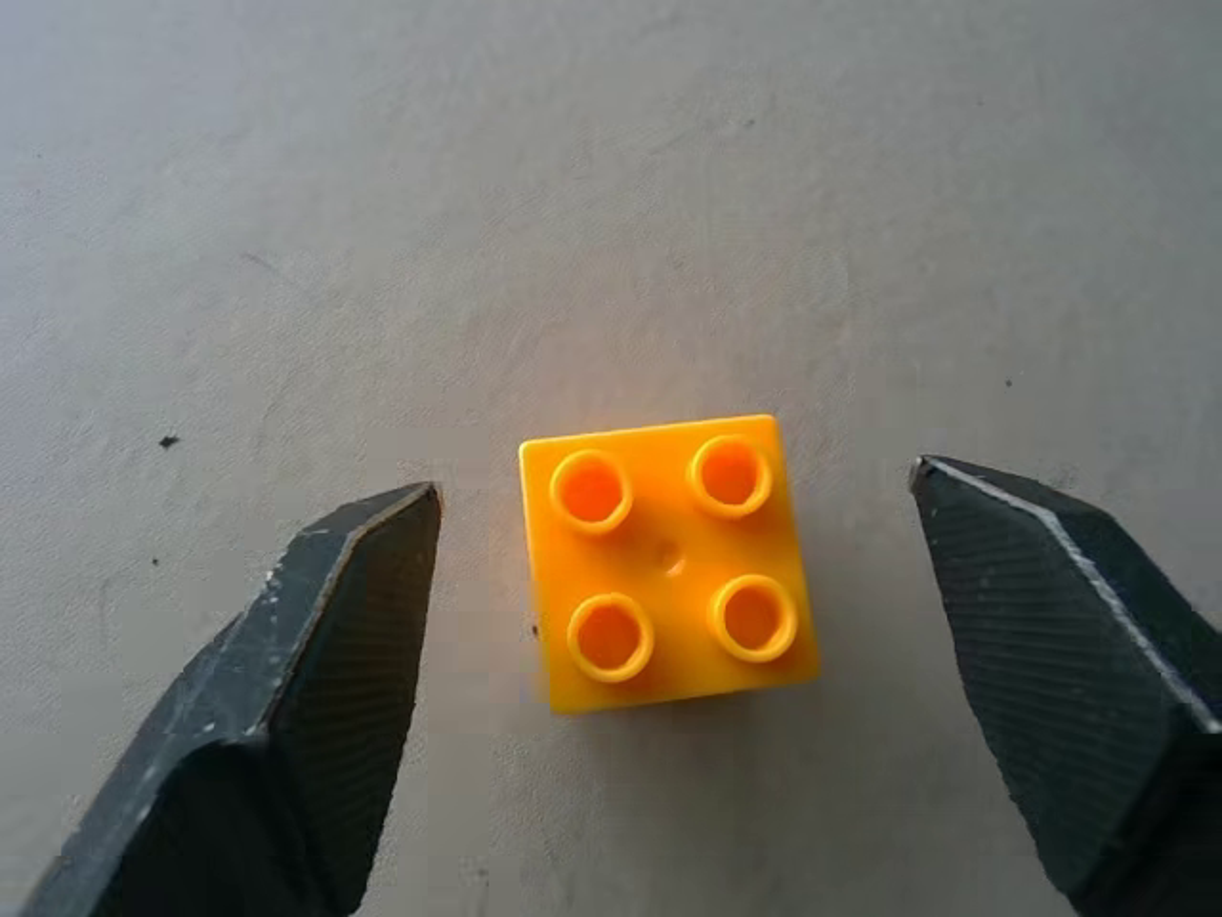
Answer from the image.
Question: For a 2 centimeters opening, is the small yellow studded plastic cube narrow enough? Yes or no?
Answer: No

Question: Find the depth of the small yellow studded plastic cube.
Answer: Roughly 9 centimeters

